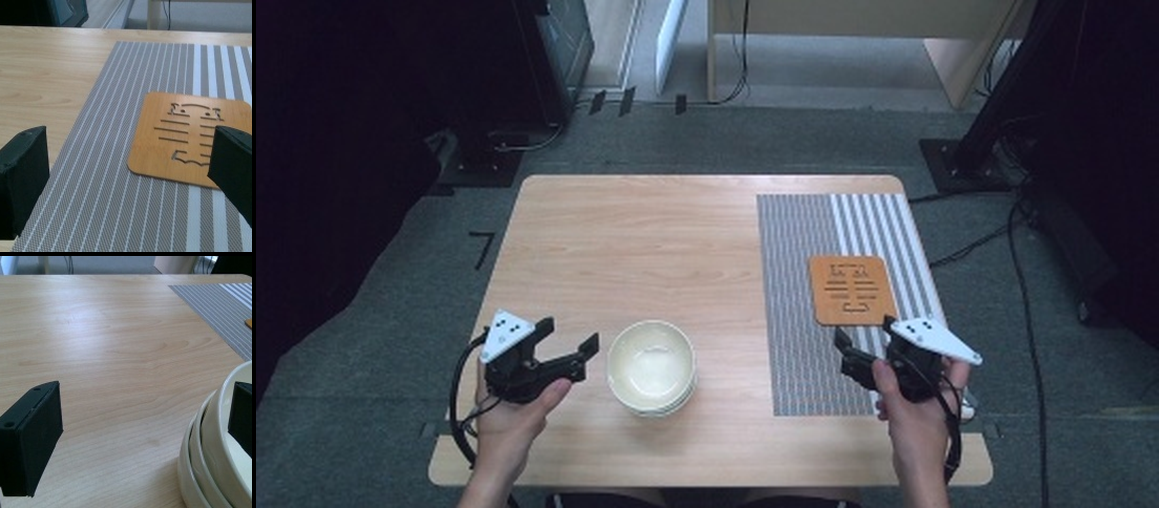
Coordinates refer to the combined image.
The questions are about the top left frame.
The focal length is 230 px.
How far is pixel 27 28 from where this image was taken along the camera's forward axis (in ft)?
1.741

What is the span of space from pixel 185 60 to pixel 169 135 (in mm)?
180

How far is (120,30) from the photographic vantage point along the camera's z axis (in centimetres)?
49.2

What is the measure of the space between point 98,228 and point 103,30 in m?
0.417

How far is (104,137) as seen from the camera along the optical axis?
287 mm

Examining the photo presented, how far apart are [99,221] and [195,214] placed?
0.091 metres

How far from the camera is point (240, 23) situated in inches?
72.46

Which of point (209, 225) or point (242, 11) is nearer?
point (209, 225)

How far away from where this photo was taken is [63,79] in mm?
380

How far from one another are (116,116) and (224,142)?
9.18 inches

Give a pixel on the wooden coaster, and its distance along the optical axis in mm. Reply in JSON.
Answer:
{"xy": [190, 135], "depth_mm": 280}

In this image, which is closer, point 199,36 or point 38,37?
point 199,36

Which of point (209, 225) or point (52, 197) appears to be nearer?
point (209, 225)

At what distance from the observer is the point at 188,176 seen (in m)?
0.241

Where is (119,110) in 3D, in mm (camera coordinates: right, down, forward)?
(-10, -21, 320)

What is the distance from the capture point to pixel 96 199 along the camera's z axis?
23.2cm

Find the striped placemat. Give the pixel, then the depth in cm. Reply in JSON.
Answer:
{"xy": [125, 202], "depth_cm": 22.9}

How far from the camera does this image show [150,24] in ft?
5.205

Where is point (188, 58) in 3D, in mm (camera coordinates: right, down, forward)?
(107, -118, 403)
